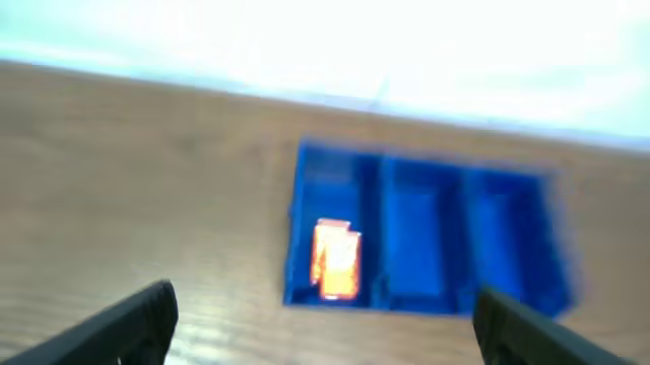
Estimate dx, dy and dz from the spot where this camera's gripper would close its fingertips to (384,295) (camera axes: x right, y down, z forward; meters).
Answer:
(0.067, 0.077, 0.234)

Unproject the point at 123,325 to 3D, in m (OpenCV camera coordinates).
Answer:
(-0.046, 0.034, 0.078)

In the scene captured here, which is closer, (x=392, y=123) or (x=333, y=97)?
(x=333, y=97)

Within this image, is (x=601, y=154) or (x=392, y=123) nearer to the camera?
(x=392, y=123)

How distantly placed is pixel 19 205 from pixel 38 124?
0.107m

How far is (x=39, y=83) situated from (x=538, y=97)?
2.126 ft

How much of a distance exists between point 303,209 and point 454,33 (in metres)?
0.259

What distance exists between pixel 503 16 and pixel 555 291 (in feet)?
0.957

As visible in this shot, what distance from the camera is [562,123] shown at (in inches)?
18.57

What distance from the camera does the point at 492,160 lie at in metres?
0.505

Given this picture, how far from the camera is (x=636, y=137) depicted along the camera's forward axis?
1.610 ft

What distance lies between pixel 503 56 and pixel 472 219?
0.187 metres

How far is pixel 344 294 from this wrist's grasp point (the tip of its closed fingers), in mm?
257

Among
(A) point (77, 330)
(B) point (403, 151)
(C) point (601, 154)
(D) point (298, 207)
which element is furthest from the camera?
(C) point (601, 154)

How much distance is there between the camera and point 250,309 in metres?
0.354

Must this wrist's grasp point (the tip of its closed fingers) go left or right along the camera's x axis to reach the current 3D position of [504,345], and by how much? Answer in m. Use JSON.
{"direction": "right", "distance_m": 0.043}

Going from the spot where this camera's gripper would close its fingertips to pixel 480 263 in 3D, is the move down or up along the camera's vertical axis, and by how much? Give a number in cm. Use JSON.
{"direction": "down", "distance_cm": 4.5}

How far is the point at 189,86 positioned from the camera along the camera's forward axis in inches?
17.91

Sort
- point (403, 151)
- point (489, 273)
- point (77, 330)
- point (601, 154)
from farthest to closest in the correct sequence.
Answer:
point (601, 154)
point (403, 151)
point (489, 273)
point (77, 330)

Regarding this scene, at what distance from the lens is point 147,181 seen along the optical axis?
1.293ft

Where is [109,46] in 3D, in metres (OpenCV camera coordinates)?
(-0.254, -0.168, 0.397)

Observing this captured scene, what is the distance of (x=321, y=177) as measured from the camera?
422 mm

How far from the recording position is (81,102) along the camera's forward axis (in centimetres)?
42.2

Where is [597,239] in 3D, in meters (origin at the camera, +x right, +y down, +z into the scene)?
(0.409, 0.082, 0.477)

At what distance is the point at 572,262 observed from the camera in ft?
1.483

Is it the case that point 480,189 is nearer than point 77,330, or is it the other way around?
point 77,330
